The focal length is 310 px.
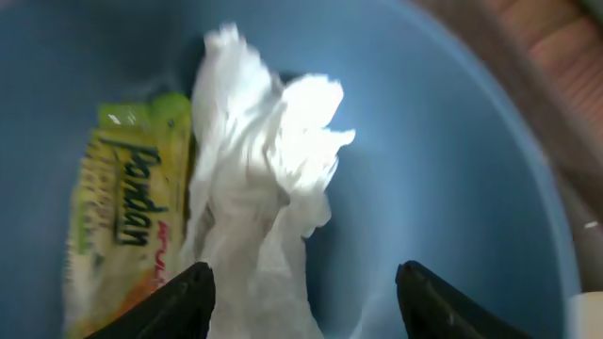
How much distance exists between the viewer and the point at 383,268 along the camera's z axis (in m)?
0.121

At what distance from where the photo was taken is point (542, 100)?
0.151 meters

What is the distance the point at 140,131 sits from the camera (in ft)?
0.362

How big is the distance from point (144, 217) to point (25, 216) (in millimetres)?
40

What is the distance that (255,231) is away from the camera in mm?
111

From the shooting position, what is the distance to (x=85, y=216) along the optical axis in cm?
9.8

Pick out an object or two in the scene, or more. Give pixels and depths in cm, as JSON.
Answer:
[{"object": "round dark-blue plate", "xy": [452, 161], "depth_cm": 10.6}, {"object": "green-and-yellow snack wrapper", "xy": [123, 226], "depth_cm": 10.0}, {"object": "crumpled white paper napkin", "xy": [264, 179], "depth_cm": 11.3}]

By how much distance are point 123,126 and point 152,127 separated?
10 millimetres

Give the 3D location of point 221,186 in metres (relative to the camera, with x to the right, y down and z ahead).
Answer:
(-0.030, 0.006, 0.111)

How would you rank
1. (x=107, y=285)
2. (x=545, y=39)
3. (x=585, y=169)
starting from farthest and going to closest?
1. (x=545, y=39)
2. (x=585, y=169)
3. (x=107, y=285)

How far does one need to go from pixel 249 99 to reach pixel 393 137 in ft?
0.188

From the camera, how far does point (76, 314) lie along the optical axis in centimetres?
9.2

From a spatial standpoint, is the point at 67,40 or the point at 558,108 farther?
the point at 558,108

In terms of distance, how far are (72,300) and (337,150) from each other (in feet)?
0.339

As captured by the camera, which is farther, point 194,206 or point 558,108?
point 558,108

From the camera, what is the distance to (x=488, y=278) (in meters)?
0.097

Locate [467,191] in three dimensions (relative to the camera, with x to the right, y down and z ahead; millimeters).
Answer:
(56, 7, 104)

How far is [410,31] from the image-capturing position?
9.9 centimetres
